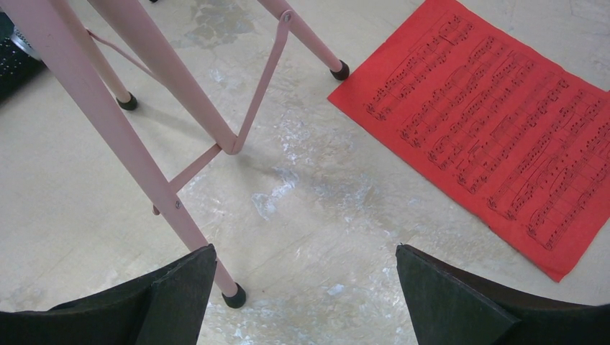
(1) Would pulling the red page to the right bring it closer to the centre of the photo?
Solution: no
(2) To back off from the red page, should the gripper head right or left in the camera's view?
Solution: left
